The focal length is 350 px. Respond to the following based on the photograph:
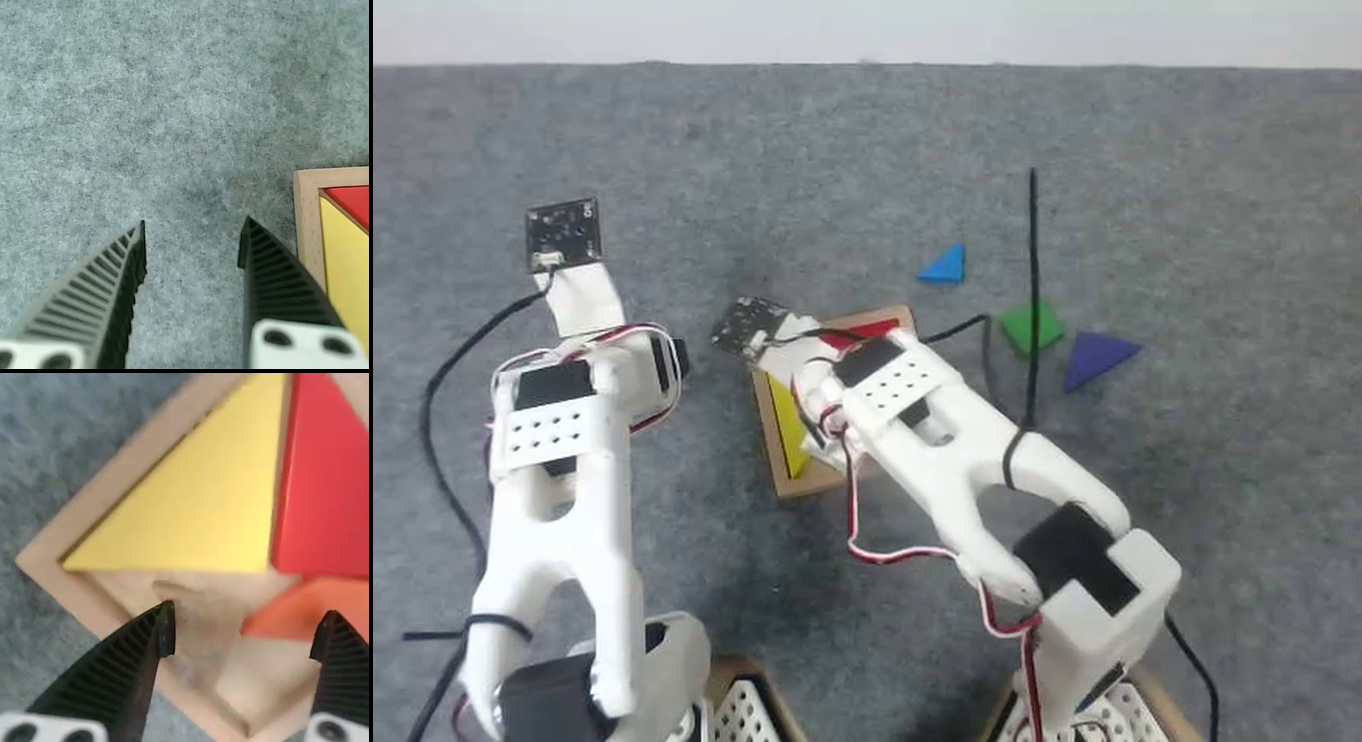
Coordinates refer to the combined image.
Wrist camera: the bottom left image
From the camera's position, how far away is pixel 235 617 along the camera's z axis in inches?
5.14

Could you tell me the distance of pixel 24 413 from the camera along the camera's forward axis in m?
0.11

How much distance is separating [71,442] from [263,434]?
0.06 meters

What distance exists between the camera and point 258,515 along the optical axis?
0.11m

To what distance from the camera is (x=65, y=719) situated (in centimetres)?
7.6

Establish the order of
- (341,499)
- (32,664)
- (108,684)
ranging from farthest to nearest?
1. (32,664)
2. (341,499)
3. (108,684)

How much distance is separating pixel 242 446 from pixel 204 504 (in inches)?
0.81

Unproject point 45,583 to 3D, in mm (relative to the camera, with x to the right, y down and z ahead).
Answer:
(-46, 9, 117)

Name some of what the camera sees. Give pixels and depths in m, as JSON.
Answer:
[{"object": "yellow triangle", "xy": [200, 504], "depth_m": 0.110}]

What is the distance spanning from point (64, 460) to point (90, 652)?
0.06 m

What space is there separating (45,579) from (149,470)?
5.0 cm

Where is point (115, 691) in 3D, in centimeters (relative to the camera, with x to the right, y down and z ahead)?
(-1.7, 3.3, 8.6)

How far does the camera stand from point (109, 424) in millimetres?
112

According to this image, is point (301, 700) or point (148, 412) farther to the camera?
point (301, 700)

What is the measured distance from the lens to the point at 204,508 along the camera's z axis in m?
0.11

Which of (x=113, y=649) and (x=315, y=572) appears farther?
(x=315, y=572)

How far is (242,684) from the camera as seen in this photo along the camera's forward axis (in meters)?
0.14

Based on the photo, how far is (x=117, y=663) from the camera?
9.5 cm
